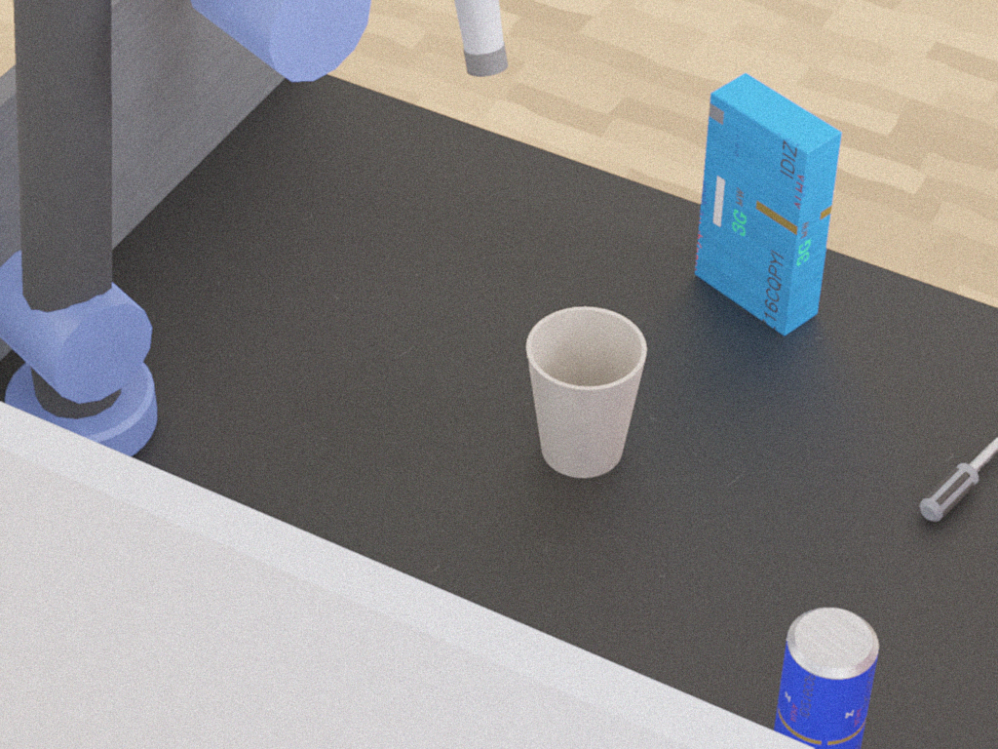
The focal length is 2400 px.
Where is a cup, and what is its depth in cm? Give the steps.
Location: (585, 413)
Edges: (557, 471), (596, 307)
Apparent span = √((596 - 557)² + (471 - 307)²) = 169 px
True span ≈ 11.7 cm
Depth = focal length · true span / apparent span = 2400 · 11.7 / 169 = 166.2 cm
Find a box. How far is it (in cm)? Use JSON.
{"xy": [766, 202], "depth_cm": 171.0}
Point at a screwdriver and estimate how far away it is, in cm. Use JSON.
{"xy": [955, 485], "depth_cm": 163.9}
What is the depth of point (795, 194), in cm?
168.0
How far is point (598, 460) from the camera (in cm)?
165.4
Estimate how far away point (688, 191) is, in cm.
316.5
